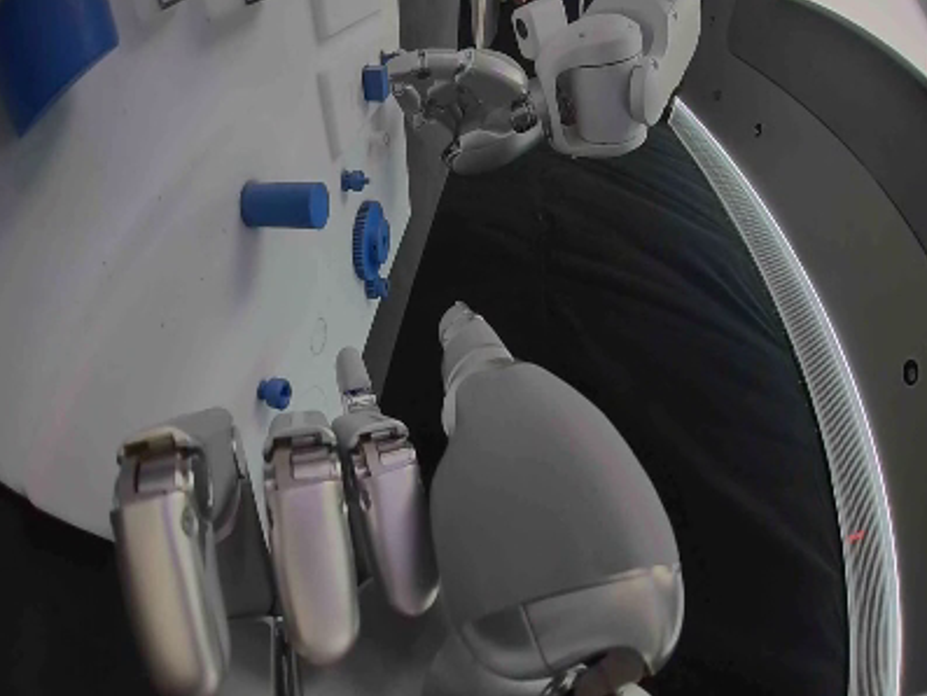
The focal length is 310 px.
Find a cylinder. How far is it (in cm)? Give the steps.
Location: (260, 204)
Endpoints: (284, 183), (284, 227)
Apparent span = 227 − 183 = 44 px
Real span ≈ 1.5 cm
Depth = focal length × real span ÷ apparent span = 310 × 1.5 ÷ 44 = 10.6 cm
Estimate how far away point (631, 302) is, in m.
0.950
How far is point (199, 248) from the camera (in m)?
0.093
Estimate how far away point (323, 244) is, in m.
0.202
